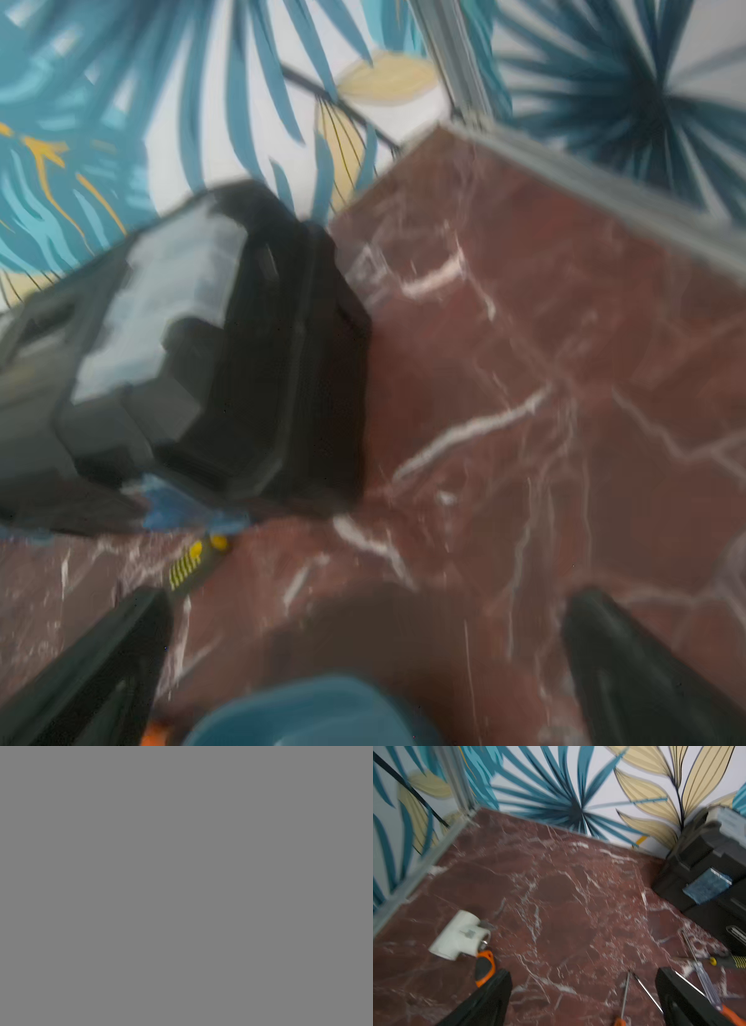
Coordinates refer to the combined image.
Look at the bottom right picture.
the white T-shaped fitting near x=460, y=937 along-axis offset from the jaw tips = 108 millimeters.
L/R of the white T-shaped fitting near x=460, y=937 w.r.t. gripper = Left.
